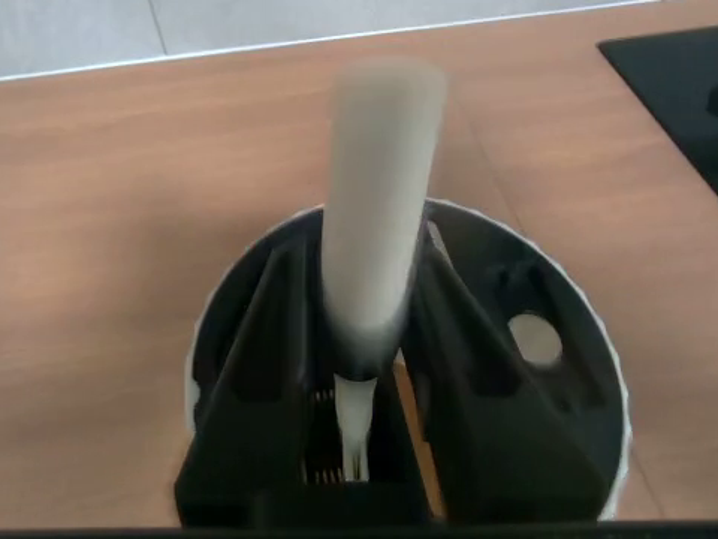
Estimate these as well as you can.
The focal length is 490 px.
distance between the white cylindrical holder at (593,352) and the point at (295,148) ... 37.8 cm.
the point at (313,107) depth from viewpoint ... 52.5 cm.
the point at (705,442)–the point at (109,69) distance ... 67.2 cm.
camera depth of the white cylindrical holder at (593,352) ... 17.6 cm.
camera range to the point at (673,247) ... 46.7 cm.
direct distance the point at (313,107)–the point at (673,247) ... 37.8 cm.
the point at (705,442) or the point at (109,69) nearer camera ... The point at (705,442).
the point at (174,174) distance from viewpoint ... 45.9 cm.
